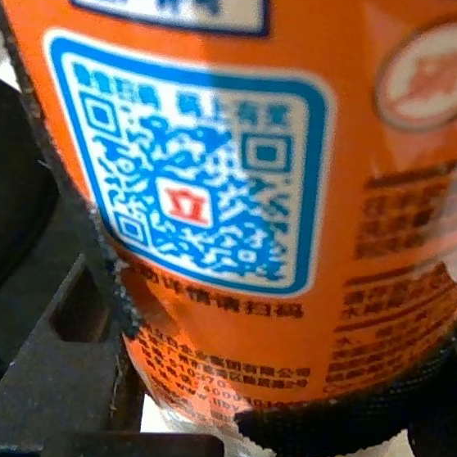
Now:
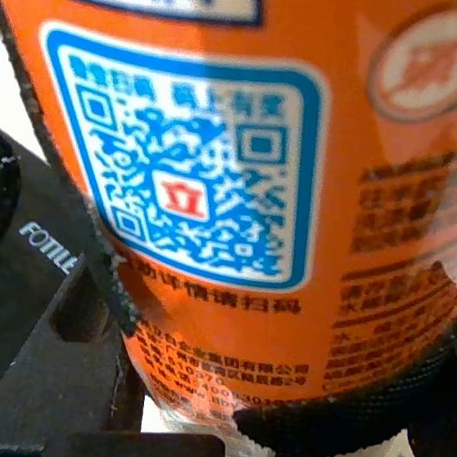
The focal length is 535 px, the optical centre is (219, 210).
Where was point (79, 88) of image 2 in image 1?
on the gripper
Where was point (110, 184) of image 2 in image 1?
on the gripper
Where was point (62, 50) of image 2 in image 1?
on the gripper
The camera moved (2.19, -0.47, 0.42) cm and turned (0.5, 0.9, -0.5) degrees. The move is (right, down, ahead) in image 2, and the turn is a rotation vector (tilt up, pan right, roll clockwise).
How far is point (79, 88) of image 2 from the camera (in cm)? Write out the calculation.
In image 1: it moves with the camera, so can't triangulate
Depth ≈ 4.9 cm
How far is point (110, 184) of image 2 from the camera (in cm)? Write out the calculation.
In image 1: it moves with the camera, so can't triangulate
Depth ≈ 5.5 cm
